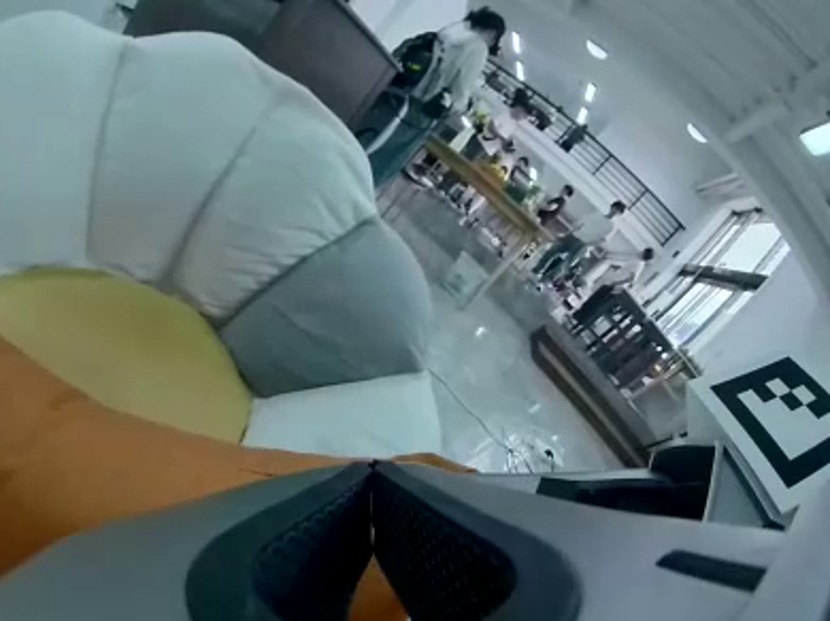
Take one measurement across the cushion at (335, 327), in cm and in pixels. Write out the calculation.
True span ≈ 19.6 cm
Edge pixels: (298, 264), (366, 379)
Span in the image = √((366 - 298)² + (379 - 264)²) = 134 px
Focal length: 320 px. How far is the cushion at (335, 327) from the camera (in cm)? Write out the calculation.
Distance = focal length × true span / span in the image = 320 × 19.6 / 134 = 46.8 cm
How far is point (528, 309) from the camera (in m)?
3.10
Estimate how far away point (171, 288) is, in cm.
43.6
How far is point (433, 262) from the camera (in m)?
2.56
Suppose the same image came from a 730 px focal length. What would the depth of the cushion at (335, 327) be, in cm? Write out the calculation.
Distance = focal length × true span / span in the image = 730 × 19.6 / 134 = 106.8 cm
